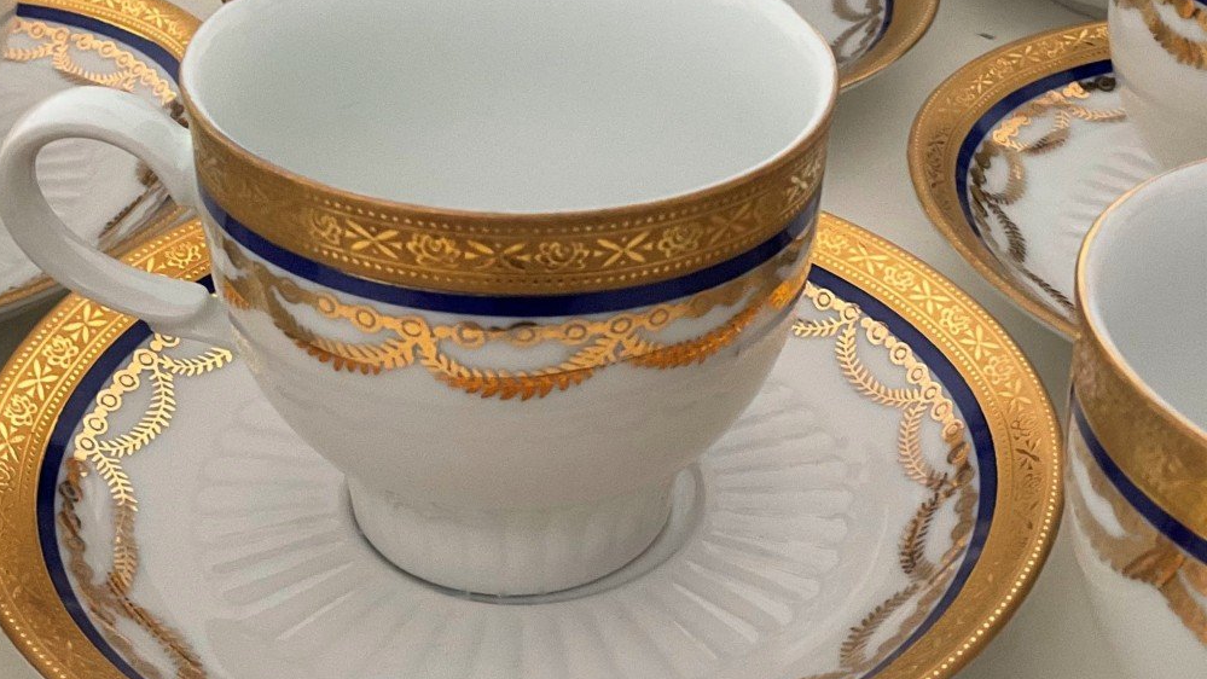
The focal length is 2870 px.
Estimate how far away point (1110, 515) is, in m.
0.335
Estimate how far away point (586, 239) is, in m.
0.343
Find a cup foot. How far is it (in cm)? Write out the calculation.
Pixel: (512, 541)
Endpoints: (367, 539), (657, 537)
Size in the image = √((657 − 367)² + (539 − 537)²) = 290 px
Physical size ≈ 4.0 cm
Distance = focal length × physical size / size in the image = 2870 × 4.0 / 290 = 39.6 cm
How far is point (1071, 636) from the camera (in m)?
0.394
